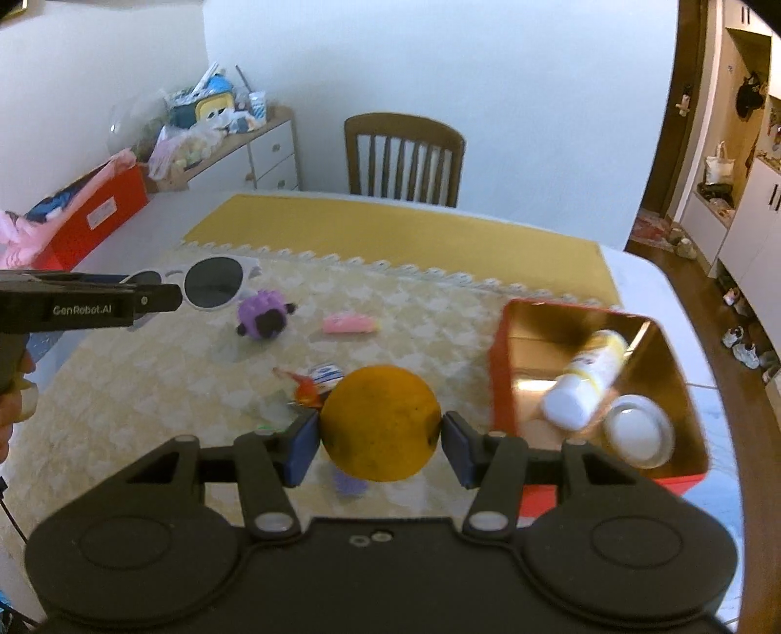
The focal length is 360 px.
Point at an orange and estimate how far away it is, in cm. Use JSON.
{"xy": [380, 417], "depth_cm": 12.1}
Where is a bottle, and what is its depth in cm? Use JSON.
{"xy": [570, 404], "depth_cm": 25.7}
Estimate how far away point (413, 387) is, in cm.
12.8
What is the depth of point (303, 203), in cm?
58.5
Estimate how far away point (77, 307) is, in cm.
12.3
